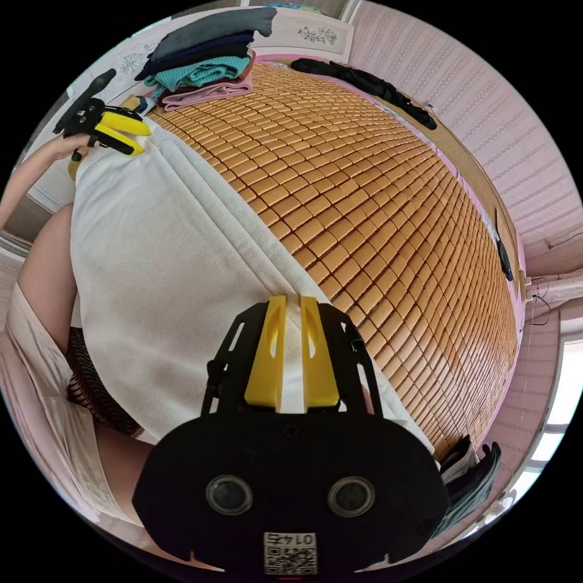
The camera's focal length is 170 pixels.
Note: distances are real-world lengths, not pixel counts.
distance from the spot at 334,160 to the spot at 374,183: 9 centimetres.
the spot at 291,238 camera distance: 21 centimetres.
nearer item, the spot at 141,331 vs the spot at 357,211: The spot at 141,331.
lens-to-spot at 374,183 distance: 25 centimetres.
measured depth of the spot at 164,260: 16 centimetres.
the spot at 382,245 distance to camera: 24 centimetres.
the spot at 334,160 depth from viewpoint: 25 centimetres.
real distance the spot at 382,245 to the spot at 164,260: 30 centimetres.
